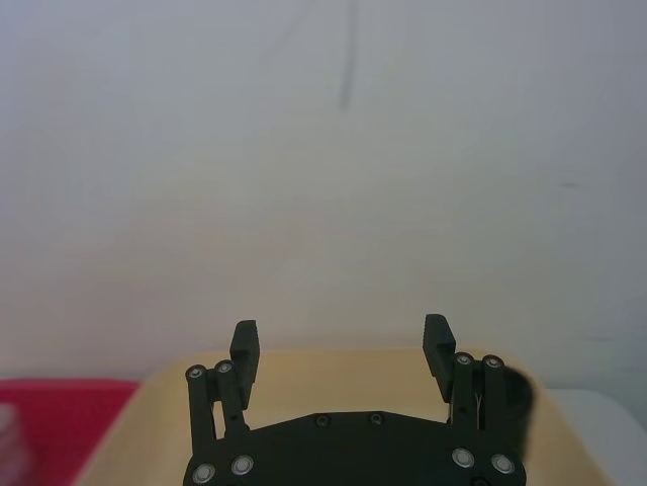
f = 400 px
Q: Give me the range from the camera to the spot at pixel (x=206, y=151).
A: Somewhere near 383 millimeters.
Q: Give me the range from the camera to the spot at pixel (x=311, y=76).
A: Somewhere near 347 millimeters.
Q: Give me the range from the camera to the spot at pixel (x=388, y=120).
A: Somewhere near 360 millimeters.
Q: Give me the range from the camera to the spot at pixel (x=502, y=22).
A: Somewhere near 319 millimeters.
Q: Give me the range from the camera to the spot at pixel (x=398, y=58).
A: Somewhere near 336 millimeters.
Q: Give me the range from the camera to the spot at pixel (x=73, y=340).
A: Somewhere near 486 millimeters.
